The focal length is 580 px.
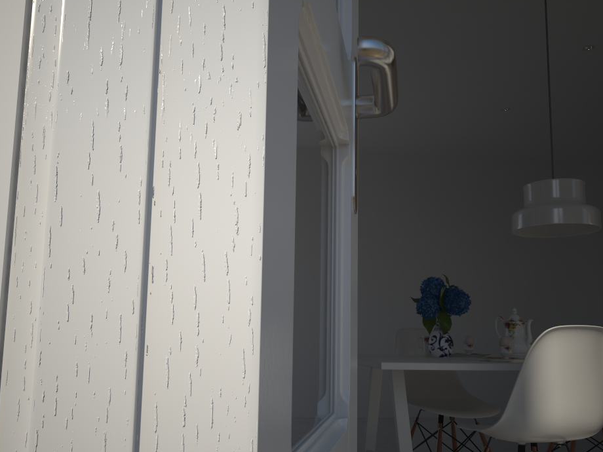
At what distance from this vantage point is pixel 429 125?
512 cm

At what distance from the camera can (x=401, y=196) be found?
5796mm

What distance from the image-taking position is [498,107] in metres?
4.70

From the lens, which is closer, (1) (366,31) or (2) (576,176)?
(1) (366,31)

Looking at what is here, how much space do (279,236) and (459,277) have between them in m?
5.66

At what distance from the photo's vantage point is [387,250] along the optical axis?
5668 millimetres

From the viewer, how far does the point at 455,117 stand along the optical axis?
4932 mm

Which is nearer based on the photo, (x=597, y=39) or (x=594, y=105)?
(x=597, y=39)

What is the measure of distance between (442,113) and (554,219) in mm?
2470

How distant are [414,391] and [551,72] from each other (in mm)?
2465

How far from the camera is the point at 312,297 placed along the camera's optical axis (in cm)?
547

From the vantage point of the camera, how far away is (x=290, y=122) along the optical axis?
0.37 meters

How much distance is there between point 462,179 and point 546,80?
5.95ft

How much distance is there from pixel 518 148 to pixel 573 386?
13.7 feet

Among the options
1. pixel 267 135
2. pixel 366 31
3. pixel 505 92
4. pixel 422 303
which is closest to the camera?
pixel 267 135

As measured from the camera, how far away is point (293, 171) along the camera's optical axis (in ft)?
1.22

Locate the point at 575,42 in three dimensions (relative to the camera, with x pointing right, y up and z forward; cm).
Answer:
(168, 113, 368)

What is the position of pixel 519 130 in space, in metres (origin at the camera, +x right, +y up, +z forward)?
(1.92, 0.84, 5.22)

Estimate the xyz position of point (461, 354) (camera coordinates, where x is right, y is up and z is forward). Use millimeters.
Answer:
(756, -610, 2741)

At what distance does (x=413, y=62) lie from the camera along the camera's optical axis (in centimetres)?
397

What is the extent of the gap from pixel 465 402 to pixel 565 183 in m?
1.21

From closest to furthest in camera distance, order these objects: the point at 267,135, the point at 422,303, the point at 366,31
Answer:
the point at 267,135, the point at 422,303, the point at 366,31

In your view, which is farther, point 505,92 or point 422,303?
point 505,92
